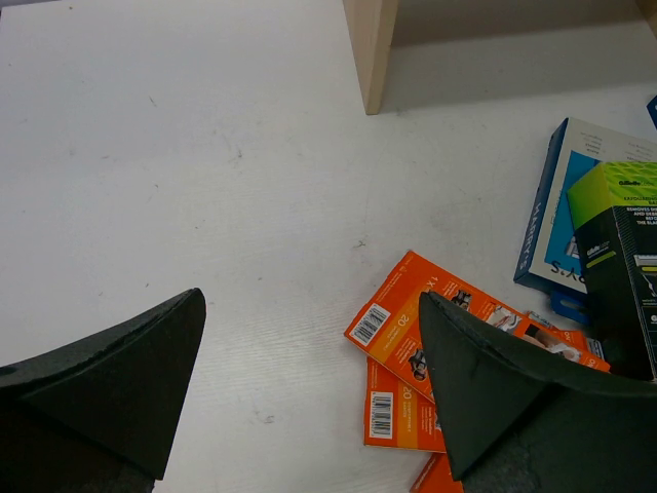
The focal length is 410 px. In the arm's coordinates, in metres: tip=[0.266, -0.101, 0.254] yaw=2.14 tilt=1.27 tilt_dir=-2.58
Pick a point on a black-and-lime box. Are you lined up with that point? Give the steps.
Black-and-lime box: pixel (612, 202)
Where the gripper would land if lowered vertically: (322, 366)
Error right in the image ≈ 0.241 m
Error up in the image ≈ 0.124 m
Image right, in the arm's axes = (cos(yaw), sin(yaw)) = (cos(2.14), sin(2.14)) = (-0.539, 0.842)
Image up, in the arm's axes = (-sin(yaw), cos(yaw)) = (-0.842, -0.539)
Move = error right × image right + error up × image up = 0.241 × (-0.539, 0.842) + 0.124 × (-0.842, -0.539) = (-0.234, 0.136) m
New position = tip + move = (0.266, -0.101) + (-0.234, 0.136) = (0.032, 0.035) m
Distance to move = √((-0.234)² + 0.136²) = 0.271 m
Lined up (within 0.02 m)? 0.271 ≥ 0.02, so no
